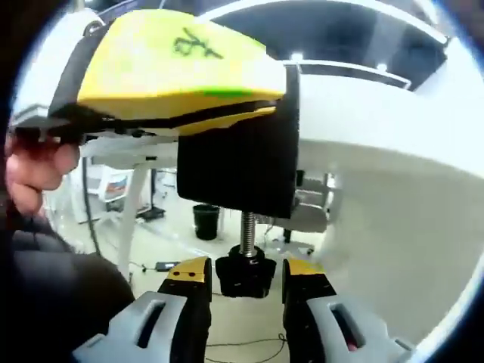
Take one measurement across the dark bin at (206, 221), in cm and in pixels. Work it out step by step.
Physical span ≈ 20.8 cm
Opposite edges: (194, 222), (218, 222)
Span in the image = 218 - 194 = 24 px
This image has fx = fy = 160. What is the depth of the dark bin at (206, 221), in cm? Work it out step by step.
Depth = focal length × physical span / span in the image = 160 × 20.8 / 24 = 138.7 cm
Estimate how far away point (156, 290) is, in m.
0.607
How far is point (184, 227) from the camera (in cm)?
148.0
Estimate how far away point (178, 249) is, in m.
1.078
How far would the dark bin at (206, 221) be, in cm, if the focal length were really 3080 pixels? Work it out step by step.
Depth = focal length × physical span / span in the image = 3080 × 20.8 / 24 = 2669.3 cm
